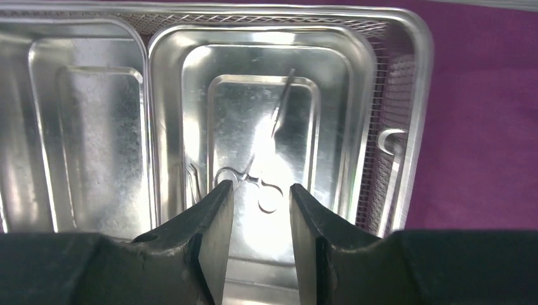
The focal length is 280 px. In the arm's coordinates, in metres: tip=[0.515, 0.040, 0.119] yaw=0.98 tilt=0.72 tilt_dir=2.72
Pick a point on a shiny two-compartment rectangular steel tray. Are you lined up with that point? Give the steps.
Shiny two-compartment rectangular steel tray: pixel (169, 110)
Where the gripper would land if lowered straight down: (278, 158)
Offset right in the image ≈ -0.090 m
Offset up in the image ≈ 0.042 m
Image right, in the arm's axes = (cos(yaw), sin(yaw)) = (cos(0.98), sin(0.98)) = (0.557, 0.830)
Image up, in the arm's axes = (-sin(yaw), cos(yaw)) = (-0.830, 0.557)
Move = offset right · image right + offset up · image up = -0.090 · (0.557, 0.830) + 0.042 · (-0.830, 0.557) = (-0.085, -0.051) m
Target = tip + move = (0.515, 0.040) + (-0.085, -0.051) = (0.430, -0.011) m
Length of the move = √((-0.085)² + (-0.051)²) = 0.099 m
Lined up (within 0.02 m)? 0.099 ≥ 0.02, so no
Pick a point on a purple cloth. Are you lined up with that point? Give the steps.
Purple cloth: pixel (475, 192)
Where the gripper would land if lowered straight down: (278, 158)
Offset right in the image ≈ 0.165 m
Offset up in the image ≈ -0.025 m
Image right, in the arm's axes = (cos(yaw), sin(yaw)) = (cos(0.98), sin(0.98)) = (0.557, 0.830)
Image up, in the arm's axes = (-sin(yaw), cos(yaw)) = (-0.830, 0.557)
Move = offset right · image right + offset up · image up = 0.165 · (0.557, 0.830) + (-0.025) · (-0.830, 0.557) = (0.113, 0.123) m
Target = tip + move = (0.515, 0.040) + (0.113, 0.123) = (0.628, 0.163) m
Length of the move = √(0.113² + 0.123²) = 0.167 m
Lined up (within 0.02 m)? 0.167 ≥ 0.02, so no
